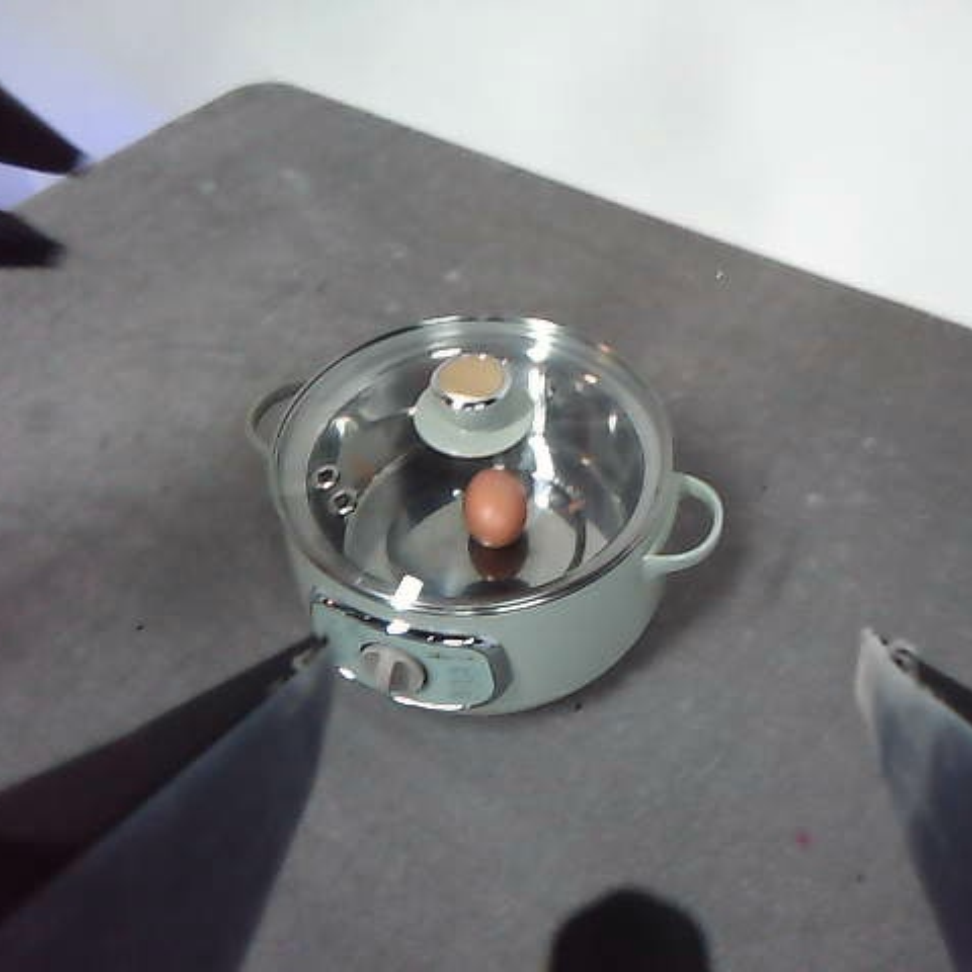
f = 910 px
**Question:** Checking alignment with the pot located at <446, 622>: does the arm go left or right?
**Answer:** left

**Question:** What's the approach-axis offset to the pot located at <446, 622> from the fingertips (inches)? Roughly is fine. Number only.
**Answer:** 12

